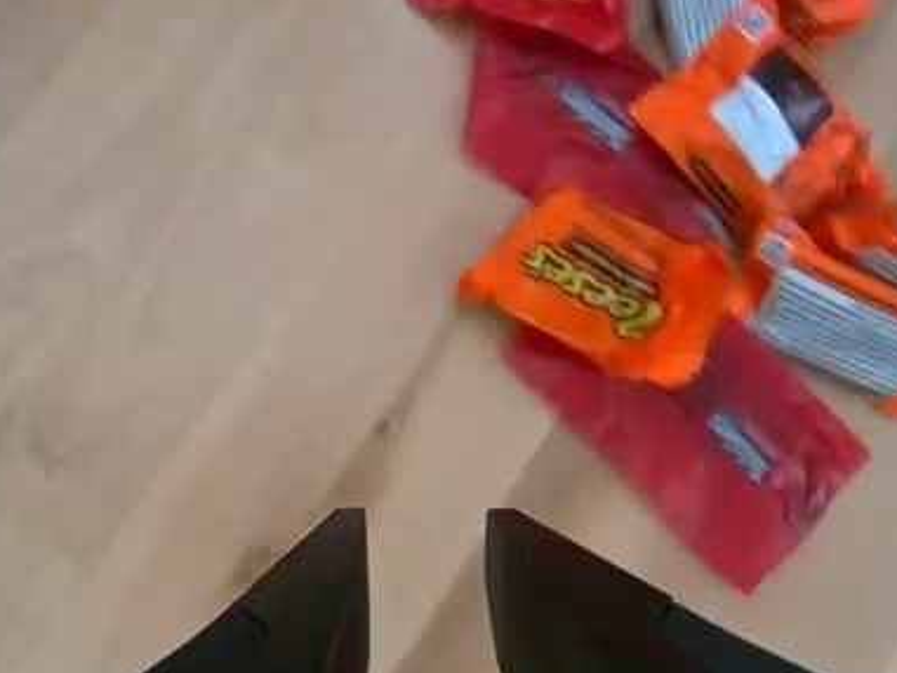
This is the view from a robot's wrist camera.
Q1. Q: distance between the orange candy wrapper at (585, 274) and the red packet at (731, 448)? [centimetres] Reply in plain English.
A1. The vector from the orange candy wrapper at (585, 274) to the red packet at (731, 448) has a length of 7.3 centimetres.

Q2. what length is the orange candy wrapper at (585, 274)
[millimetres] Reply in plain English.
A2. A ruler laid along the orange candy wrapper at (585, 274) would read about 64 millimetres.

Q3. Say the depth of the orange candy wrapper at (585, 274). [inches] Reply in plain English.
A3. The orange candy wrapper at (585, 274) sits 8.9 inches from the camera.

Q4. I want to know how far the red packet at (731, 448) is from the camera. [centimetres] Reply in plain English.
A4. The red packet at (731, 448) has a depth from the camera of 23.7 centimetres.

